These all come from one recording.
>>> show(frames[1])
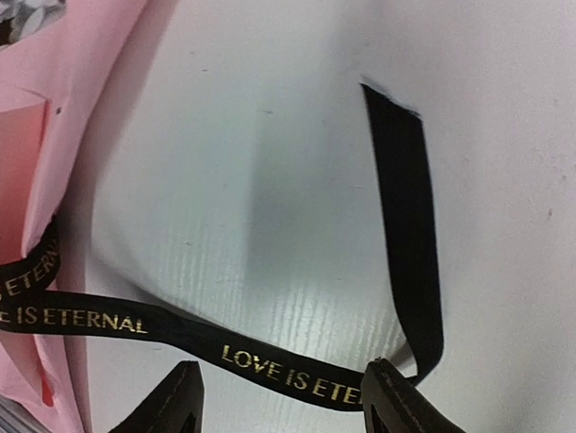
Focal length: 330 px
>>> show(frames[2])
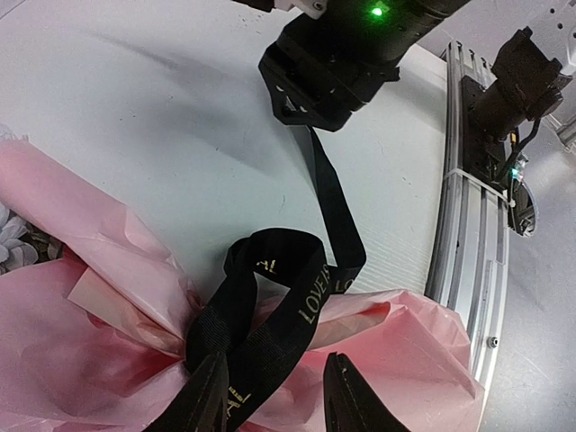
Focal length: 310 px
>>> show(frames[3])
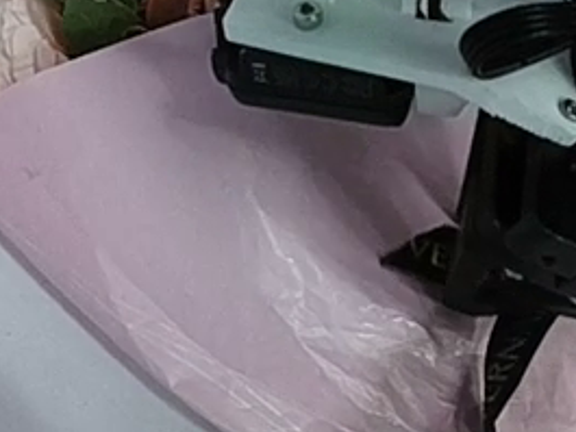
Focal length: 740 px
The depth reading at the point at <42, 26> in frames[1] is 4.6 inches.
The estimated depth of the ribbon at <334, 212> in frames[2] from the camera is 10.2 inches.
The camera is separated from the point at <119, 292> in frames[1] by 7.0 inches.
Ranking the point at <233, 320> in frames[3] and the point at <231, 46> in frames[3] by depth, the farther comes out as the point at <233, 320> in frames[3].
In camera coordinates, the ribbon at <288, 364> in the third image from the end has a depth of 6.4 inches.
